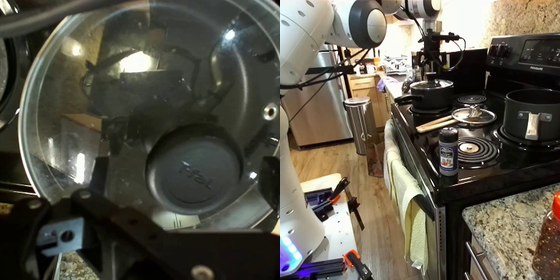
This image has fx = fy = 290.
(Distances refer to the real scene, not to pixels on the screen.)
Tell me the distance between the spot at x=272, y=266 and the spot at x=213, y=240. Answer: 1.8 cm.
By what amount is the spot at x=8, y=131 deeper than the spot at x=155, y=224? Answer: 20.7 cm.
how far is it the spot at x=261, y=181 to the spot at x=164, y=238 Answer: 10.2 cm.
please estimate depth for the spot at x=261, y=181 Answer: 16.5 cm.
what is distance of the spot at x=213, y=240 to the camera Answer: 9.3 cm.
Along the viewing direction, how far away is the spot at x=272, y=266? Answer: 8.3 cm.
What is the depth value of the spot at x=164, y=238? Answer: 8.5 cm.
